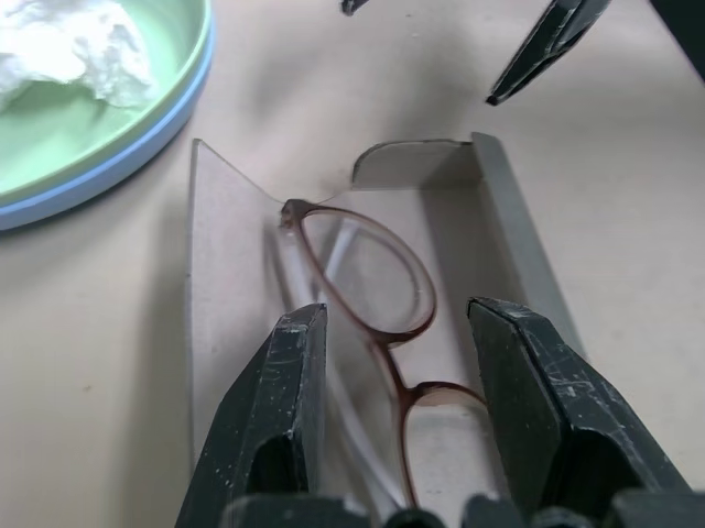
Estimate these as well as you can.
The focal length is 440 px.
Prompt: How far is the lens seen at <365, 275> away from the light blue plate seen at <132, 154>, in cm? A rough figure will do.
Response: Looks like 10 cm.

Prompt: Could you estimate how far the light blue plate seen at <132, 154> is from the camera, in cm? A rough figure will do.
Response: Somewhere near 16 cm.

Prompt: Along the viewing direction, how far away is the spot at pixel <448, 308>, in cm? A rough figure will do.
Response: The depth is 16 cm.

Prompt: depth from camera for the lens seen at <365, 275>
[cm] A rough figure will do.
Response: Somewhere near 16 cm.

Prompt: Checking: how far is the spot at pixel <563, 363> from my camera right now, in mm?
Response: The spot at pixel <563, 363> sits about 71 mm away.

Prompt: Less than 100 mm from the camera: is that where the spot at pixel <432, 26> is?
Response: No.

